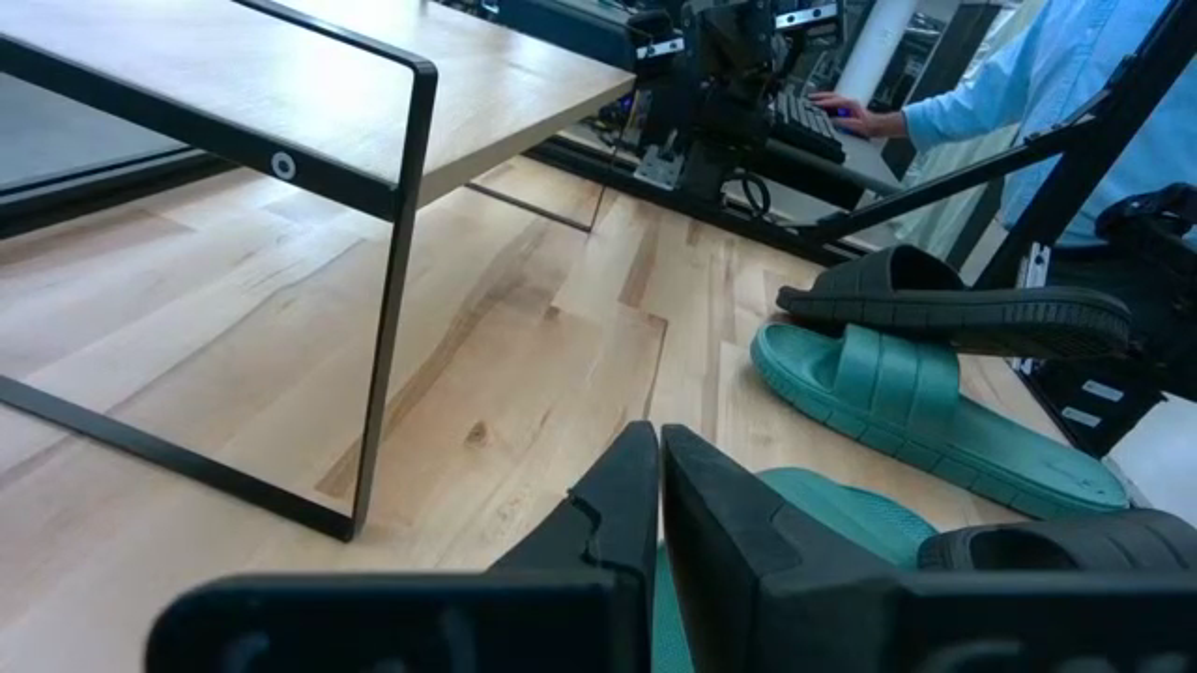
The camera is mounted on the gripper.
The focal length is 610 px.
Could you tell me whether the strap @ (894,372) would fit into a gap 10 cm wide?
yes
I want to know how far the strap @ (894,372) is from the camera.
42.2 cm
need distance the black slide @ (894,292) to the strap @ (894,372)
6.0 cm
